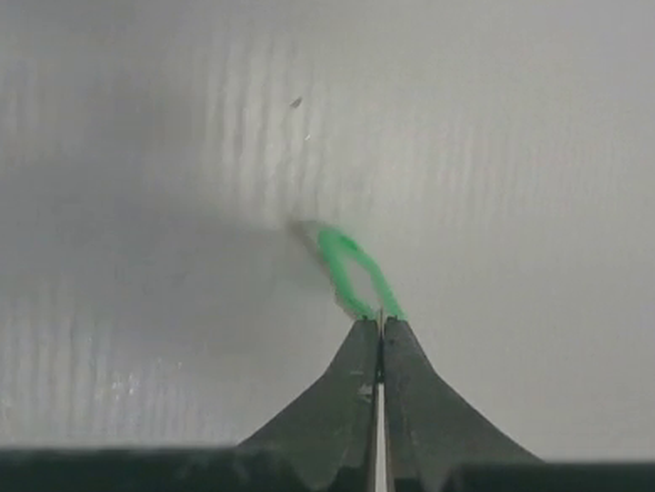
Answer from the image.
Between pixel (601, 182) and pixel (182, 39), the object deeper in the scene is pixel (601, 182).
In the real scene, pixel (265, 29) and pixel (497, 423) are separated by 155 millimeters, point to point.
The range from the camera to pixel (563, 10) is 204 millimeters.
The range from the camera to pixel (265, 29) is 179 millimeters.
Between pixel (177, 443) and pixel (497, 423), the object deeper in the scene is pixel (497, 423).
